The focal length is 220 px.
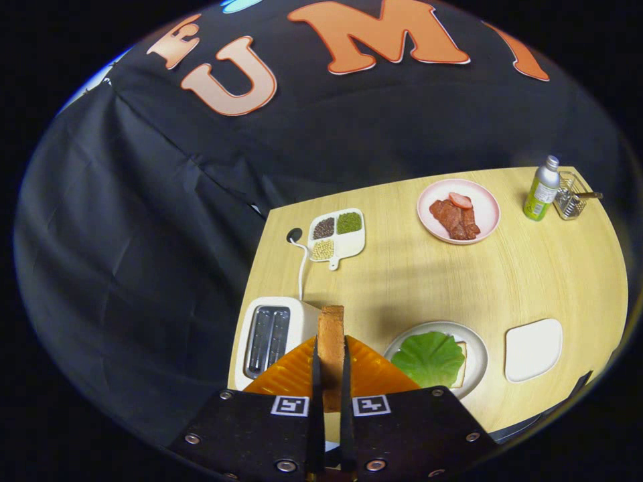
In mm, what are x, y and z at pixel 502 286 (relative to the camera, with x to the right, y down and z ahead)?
(365, 101, 326)

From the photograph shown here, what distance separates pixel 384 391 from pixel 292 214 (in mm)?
752

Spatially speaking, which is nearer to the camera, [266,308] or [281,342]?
[281,342]

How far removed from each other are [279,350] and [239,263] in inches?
32.38

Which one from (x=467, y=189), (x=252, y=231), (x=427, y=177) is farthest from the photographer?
(x=252, y=231)

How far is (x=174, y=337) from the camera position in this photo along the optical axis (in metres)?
0.650

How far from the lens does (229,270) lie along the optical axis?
1.024 meters

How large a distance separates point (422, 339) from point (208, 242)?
37.58 inches

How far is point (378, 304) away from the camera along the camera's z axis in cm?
44.1

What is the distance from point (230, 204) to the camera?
3.179 ft

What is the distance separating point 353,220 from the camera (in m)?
0.602

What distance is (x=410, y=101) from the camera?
1.450 feet

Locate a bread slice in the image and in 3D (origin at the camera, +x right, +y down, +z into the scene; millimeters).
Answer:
(331, 341), at (6, 68, 117)

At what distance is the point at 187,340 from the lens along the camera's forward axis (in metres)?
0.697

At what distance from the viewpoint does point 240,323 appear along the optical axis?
22.85 inches

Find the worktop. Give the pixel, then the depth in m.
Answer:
(501,282), 0.331 m

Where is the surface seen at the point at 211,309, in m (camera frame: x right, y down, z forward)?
(-0.509, 0.353, 0.872)

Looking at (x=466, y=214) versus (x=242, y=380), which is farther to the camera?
(x=466, y=214)

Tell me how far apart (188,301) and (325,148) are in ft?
2.902
